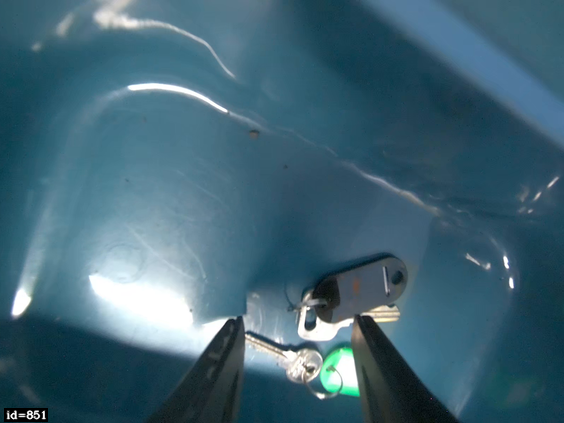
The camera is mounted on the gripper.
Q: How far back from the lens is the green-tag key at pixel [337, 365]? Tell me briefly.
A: It's roughly 120 mm from the lens.
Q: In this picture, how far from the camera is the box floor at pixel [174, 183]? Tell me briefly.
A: About 91 mm.
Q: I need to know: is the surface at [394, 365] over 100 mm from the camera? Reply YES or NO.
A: NO.
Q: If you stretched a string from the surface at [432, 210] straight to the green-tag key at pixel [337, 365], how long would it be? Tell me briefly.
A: Close to 86 mm.
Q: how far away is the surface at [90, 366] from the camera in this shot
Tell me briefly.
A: Close to 100 mm.
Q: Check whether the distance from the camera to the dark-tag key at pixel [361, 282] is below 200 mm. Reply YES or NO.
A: YES.
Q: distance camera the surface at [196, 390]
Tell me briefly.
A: Maybe 63 mm.
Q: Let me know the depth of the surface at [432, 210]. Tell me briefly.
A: I'd say 114 mm.
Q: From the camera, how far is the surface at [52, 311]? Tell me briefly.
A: Roughly 92 mm.
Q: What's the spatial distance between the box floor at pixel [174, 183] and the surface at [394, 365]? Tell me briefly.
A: It's about 92 mm.
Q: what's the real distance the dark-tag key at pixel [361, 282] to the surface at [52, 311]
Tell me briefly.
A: The distance is about 123 mm.
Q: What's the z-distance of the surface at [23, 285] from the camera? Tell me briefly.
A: Close to 88 mm.
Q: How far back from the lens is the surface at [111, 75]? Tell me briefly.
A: 79 mm from the camera.
